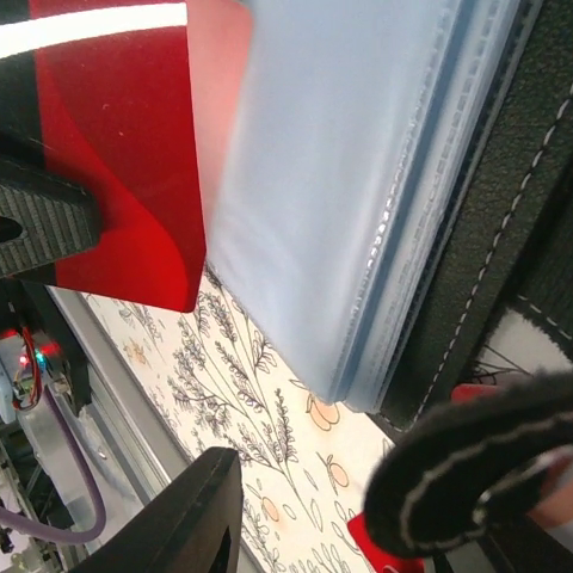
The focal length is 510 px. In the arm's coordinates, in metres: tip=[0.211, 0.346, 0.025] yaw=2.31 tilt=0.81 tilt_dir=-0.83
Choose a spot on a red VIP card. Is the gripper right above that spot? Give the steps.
Red VIP card: at (65, 71)
Going straight down, the gripper lands at: (391, 434)
Error right in the image: about -0.060 m
Error up in the image: about 0.069 m
Image right, in the arm's axes = (cos(yaw), sin(yaw)) = (cos(2.31), sin(2.31)) = (-0.674, 0.739)
Image up, in the arm's axes = (-sin(yaw), cos(yaw)) = (-0.739, -0.674)
Move = error right * image right + error up * image up = -0.060 * (-0.674, 0.739) + 0.069 * (-0.739, -0.674) = (-0.011, -0.091) m
New position = tip + move = (0.211, 0.346) + (-0.011, -0.091) = (0.200, 0.255) m
Length of the move = sqrt((-0.011)^2 + (-0.091)^2) = 0.092 m
Lined up (within 0.02 m)? 0.092 >= 0.02, so no
